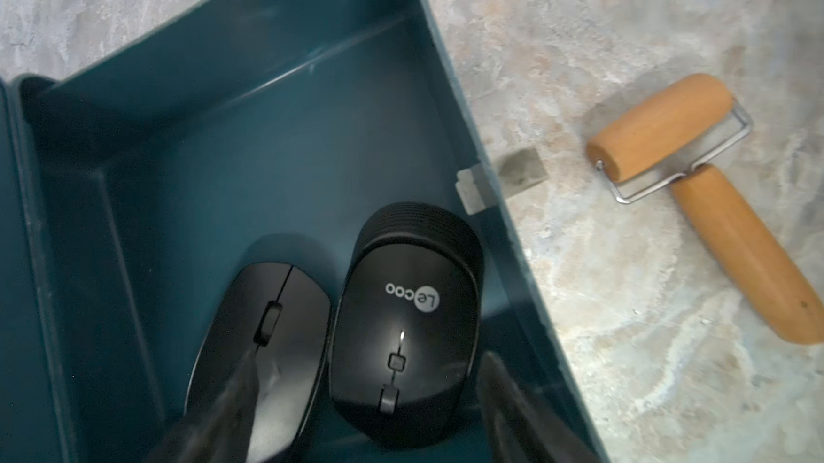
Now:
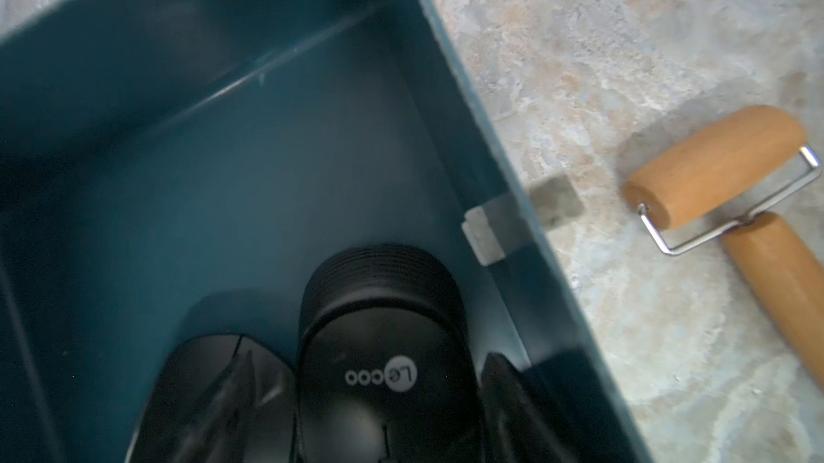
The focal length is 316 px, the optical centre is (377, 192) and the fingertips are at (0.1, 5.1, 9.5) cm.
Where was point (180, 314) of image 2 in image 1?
[241, 248]
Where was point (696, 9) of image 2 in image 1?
out of view
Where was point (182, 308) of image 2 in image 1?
[243, 244]
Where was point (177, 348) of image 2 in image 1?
[240, 271]
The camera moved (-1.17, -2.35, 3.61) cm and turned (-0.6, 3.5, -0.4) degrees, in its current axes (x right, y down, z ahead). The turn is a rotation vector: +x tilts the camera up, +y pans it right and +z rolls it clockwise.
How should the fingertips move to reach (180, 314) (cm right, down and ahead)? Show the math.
In image 1: (241, 248)
Lens distortion: small
With the camera's turn undone = (241, 248) rotated by (0.6, -3.5, 0.4) degrees = (217, 245)
Disparity in y = 245 − 314 = -69 px
Pixels from centre = 245 − 192 = 53 px
Depth = (focal length × move down − pixels from centre × move ahead) ÷ disparity = (316 × (-2.35) − 53 × 3.61) ÷ (-69) = (-742.6 − 191.33) ÷ (-69) = -933.93 ÷ (-69) = 13.5 cm
Right of the camera ≈ -8.4 cm
Down from the camera ≈ 4.9 cm
From the fingertips = (right, down, depth) − fingertips = (-8.4, 4.9, 13.5) − (0.1, 5.1, 9.5) = (-8.5, -0.2, 4.0) cm
Between the fingers? no
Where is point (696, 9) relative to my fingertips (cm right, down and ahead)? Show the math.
In image 1: out of view, so can't triangulate
Depth by eye ≈ 16.6 cm
Right of the camera ≈ 16.8 cm
Down from the camera ≈ -9.0 cm
From the fingertips = (right, down, depth) − fingertips = (16.8, -9.0, 16.6) − (0.1, 5.1, 9.5) = (16.7, -14.1, 7.1) cm
Between the fingers? no
